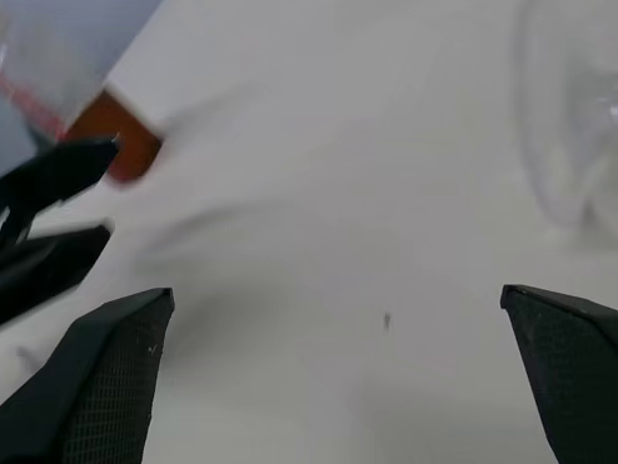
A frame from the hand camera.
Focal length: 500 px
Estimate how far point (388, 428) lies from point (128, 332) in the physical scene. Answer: 105 mm.
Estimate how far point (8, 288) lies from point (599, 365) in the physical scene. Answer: 209 mm.
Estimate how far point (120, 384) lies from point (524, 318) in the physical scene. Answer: 73 mm.
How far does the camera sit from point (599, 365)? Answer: 72 mm.
